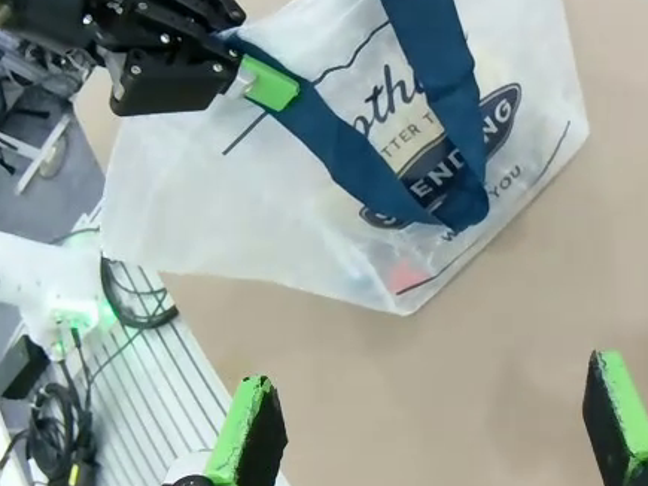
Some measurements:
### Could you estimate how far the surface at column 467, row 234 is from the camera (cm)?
Roughly 45.4cm.

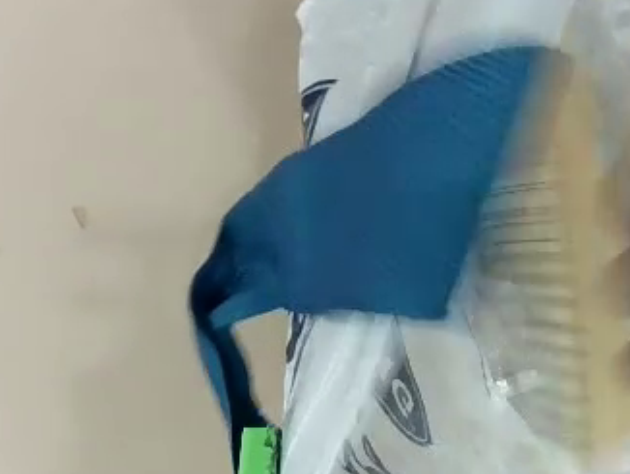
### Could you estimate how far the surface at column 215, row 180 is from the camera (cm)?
Roughly 37.3cm.

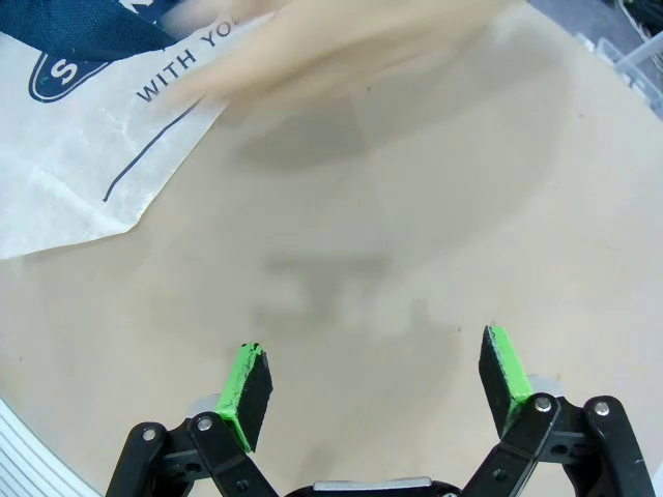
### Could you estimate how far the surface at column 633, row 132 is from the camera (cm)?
Roughly 27.4cm.

